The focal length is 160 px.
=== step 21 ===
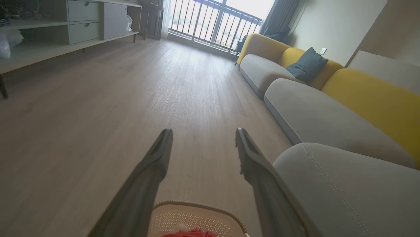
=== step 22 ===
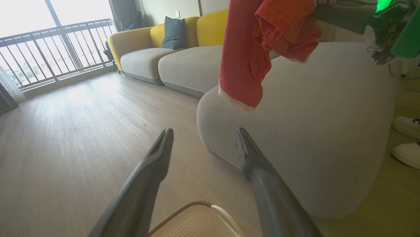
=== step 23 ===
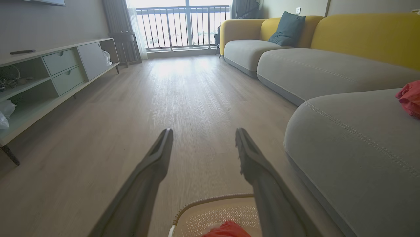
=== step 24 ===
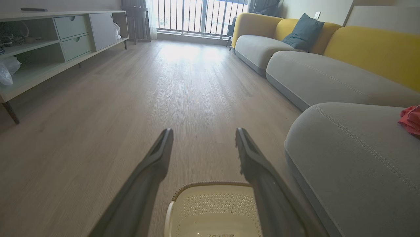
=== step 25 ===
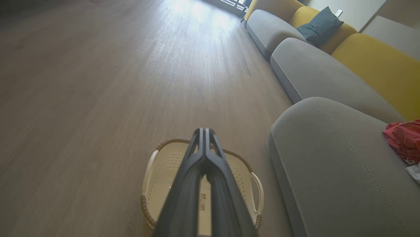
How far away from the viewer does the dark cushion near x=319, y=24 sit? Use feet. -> 5.5
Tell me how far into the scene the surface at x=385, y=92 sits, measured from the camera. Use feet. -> 3.5
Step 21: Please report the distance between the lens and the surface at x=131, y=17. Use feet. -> 6.9
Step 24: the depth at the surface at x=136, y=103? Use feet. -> 3.6
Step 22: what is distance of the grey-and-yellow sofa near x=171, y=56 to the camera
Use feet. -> 5.1
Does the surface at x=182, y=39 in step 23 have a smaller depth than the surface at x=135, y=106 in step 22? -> no
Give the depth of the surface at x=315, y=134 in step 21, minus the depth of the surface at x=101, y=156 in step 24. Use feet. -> 1.0
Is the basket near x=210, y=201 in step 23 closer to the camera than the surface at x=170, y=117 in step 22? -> yes
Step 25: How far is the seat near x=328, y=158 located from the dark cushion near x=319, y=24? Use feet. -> 6.0
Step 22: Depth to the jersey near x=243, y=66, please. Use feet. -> 0.8
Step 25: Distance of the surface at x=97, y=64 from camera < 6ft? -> yes
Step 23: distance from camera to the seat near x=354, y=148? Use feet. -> 1.3
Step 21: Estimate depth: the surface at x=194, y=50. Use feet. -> 10.2
